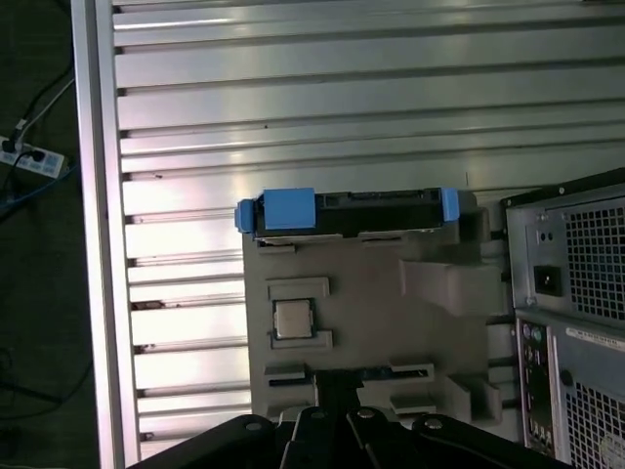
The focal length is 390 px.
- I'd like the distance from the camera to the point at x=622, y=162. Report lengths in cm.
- Maybe 37.1 cm.
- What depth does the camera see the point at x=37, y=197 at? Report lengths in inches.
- It's 46.3 in away.
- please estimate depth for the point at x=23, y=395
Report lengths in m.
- About 1.156 m from the camera.
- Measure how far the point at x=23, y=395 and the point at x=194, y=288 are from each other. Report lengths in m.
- Roughly 1.181 m.
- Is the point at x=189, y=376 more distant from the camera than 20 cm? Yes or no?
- yes
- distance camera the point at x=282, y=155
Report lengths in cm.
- The depth is 36.3 cm.
